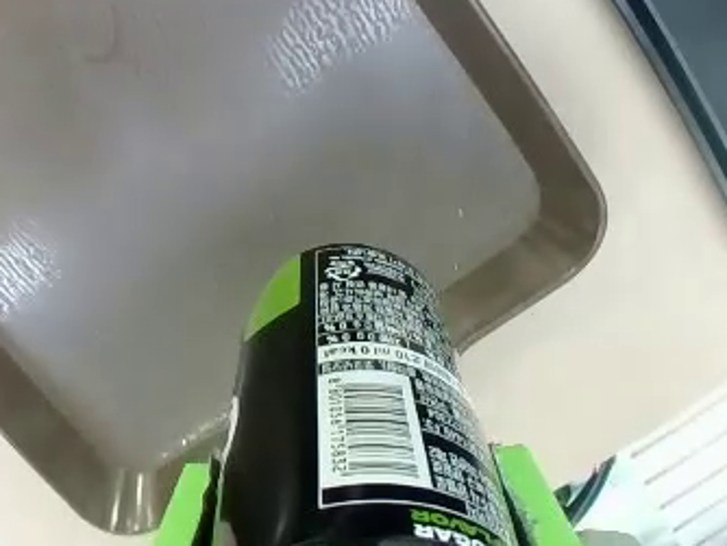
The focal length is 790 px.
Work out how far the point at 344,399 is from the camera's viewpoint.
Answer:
Roughly 122 mm from the viewpoint.
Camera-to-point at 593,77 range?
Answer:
Estimated at 314 mm.
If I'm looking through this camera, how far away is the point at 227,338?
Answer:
I'd say 355 mm.
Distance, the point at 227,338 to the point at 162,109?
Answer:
Looks like 107 mm.
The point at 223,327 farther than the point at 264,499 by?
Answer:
Roughly 246 mm.
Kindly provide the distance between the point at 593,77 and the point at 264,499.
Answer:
~261 mm
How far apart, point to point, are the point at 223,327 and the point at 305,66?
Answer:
About 123 mm, straight-line.
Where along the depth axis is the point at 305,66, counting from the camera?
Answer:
About 309 mm from the camera.
